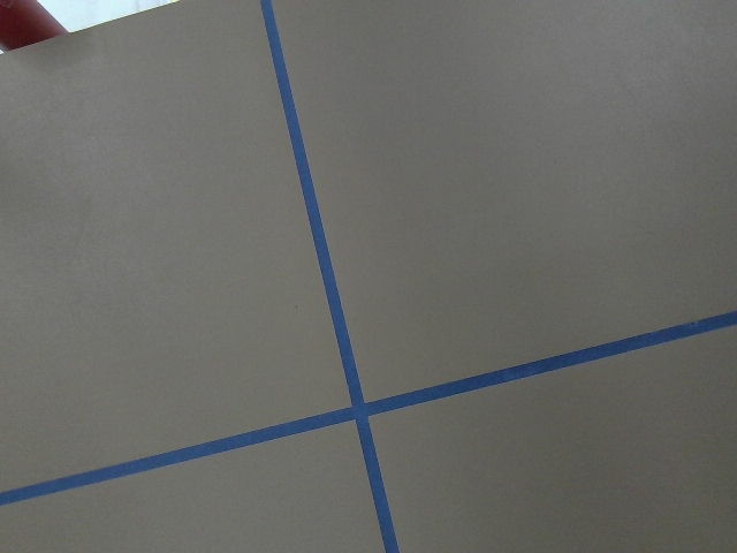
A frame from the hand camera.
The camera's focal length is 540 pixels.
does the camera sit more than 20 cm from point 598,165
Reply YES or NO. YES
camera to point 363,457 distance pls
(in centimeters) 41.9 cm
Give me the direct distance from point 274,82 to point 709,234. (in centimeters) 38.4 cm
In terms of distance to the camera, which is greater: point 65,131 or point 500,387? Point 65,131
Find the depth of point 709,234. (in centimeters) 42.4 cm
